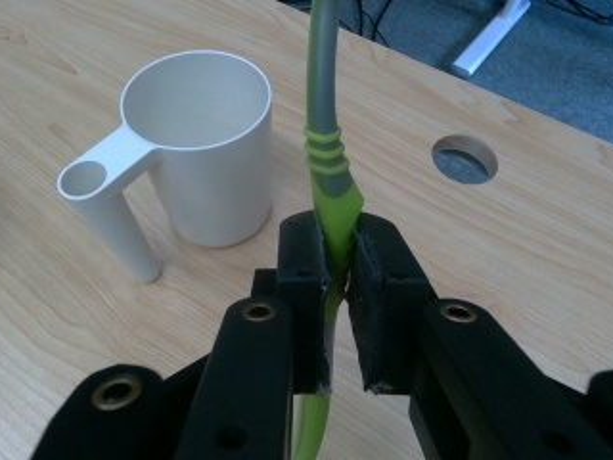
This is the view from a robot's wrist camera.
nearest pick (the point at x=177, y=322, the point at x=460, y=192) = The point at x=177, y=322.
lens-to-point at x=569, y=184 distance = 31.2 cm.
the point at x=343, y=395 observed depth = 22.8 cm.
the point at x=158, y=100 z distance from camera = 23.0 cm.
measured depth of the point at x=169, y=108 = 23.9 cm.
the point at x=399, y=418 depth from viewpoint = 22.3 cm.
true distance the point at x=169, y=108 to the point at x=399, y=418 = 21.5 cm.
